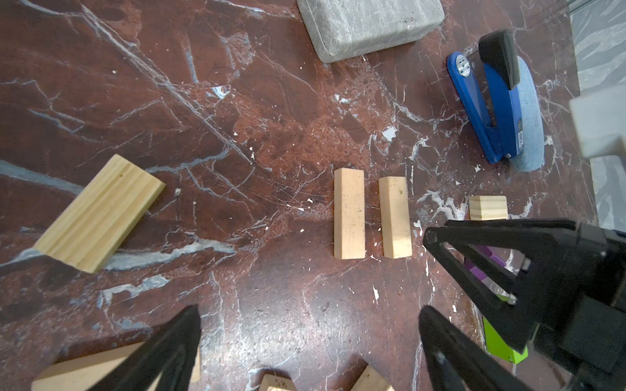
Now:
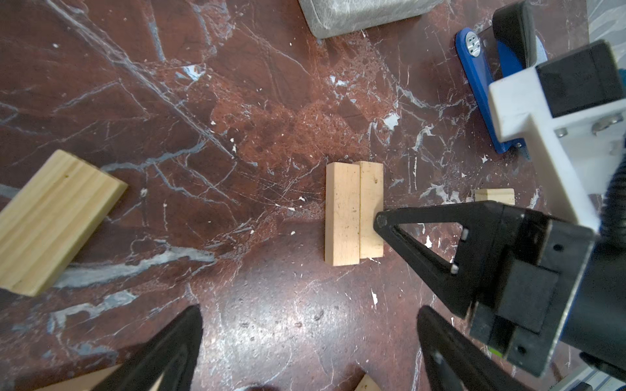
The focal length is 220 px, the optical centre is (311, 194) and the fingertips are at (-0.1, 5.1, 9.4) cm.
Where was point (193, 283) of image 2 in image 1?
[216, 271]
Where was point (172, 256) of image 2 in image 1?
[199, 247]
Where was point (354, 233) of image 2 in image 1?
[360, 230]
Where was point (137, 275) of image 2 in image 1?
[170, 262]
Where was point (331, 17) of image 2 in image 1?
[336, 46]
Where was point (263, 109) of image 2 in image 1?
[277, 123]
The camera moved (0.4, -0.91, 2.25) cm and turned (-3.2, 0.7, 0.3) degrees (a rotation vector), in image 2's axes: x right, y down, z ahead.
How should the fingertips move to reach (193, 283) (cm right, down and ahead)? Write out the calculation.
In image 1: (216, 271)
Lens distortion: small
Without the rotation = (216, 271) rotated by (3.2, -0.7, -0.3) degrees = (215, 258)
Parallax in y = 258 − 283 = -25 px
Pixels from centre = 258 − 194 = 64 px
Depth = (focal length × move down − pixels from centre × move ahead) ÷ parallax = (220 × (-0.91) − 64 × 2.25) ÷ (-25) = (-200.2 − 144) ÷ (-25) = -344.2 ÷ (-25) = 13.8 cm
Right of the camera ≈ -7.4 cm
Down from the camera ≈ 5.2 cm
From the fingertips = (right, down, depth) − fingertips = (-7.4, 5.2, 13.8) − (-0.1, 5.1, 9.4) = (-7.3, 0.1, 4.4) cm
Would the fingertips close on that exact spot? no
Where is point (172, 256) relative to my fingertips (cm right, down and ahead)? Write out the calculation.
In image 1: (199, 247)
Lens distortion: small
Without the rotation = (199, 247) rotated by (3.2, -0.7, -0.3) degrees = (197, 235)
Parallax in x = 197 − 172 = 25 px
Pixels from centre = 197 − 311 = -114 px
Depth = (focal length × move right − pixels from centre × move ahead) ÷ parallax = (220 × 0.4 − (-114) × 2.25) ÷ 25 = (88 − (-256.5)) ÷ 25 = 344.5 ÷ 25 = 13.8 cm
Right of the camera ≈ -8.8 cm
Down from the camera ≈ 3.6 cm
From the fingertips = (right, down, depth) − fingertips = (-8.8, 3.6, 13.8) − (-0.1, 5.1, 9.4) = (-8.7, -1.5, 4.4) cm
Would the fingertips close on that exact spot? no
